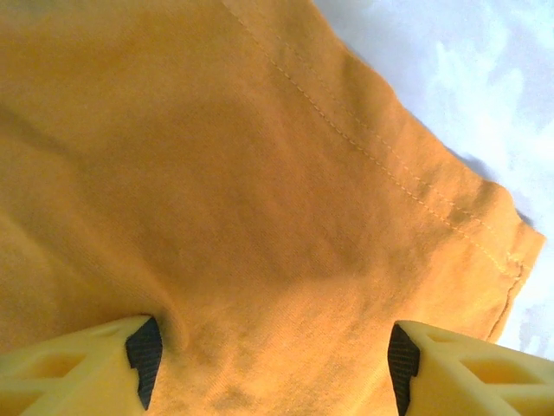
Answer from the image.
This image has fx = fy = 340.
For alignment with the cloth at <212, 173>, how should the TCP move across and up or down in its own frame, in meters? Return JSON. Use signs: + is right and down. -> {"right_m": -0.018, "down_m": -0.039}
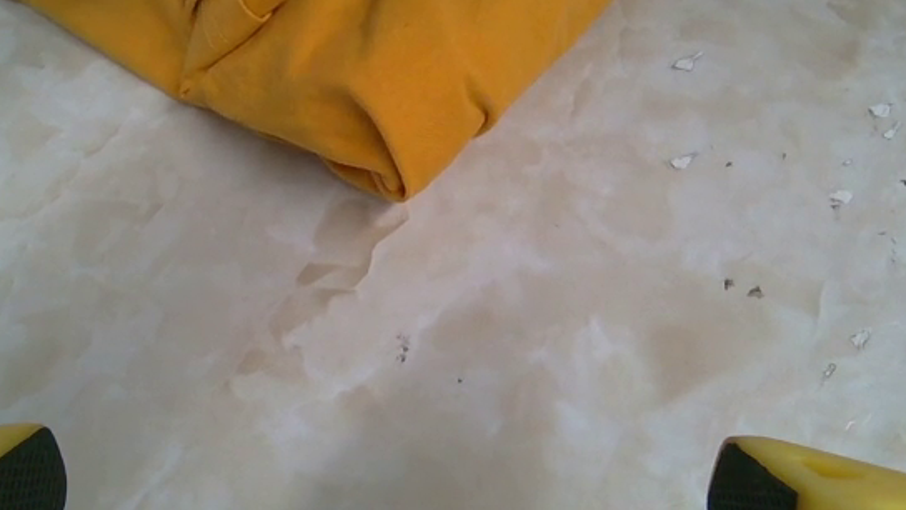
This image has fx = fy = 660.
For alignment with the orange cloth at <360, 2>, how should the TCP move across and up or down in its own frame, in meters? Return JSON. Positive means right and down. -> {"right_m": -0.009, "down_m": -0.040}
